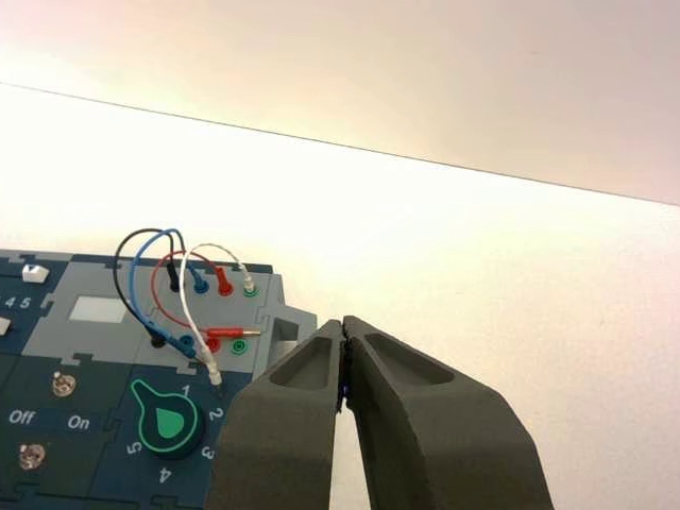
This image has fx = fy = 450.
The camera sees the spot at (322, 368) at a depth of 10 cm.
Relative to the camera, the spot at (196, 199) is deeper than the spot at (591, 295) by 8 cm.
In this image, the depth of the spot at (15, 160) is roughly 65 cm.
The distance from the camera to the spot at (658, 360) comes out to 47 cm.
Along the camera's viewing axis, the spot at (471, 440) is 7 cm out.
From where the picture was taken, the spot at (207, 171) is about 64 cm away.
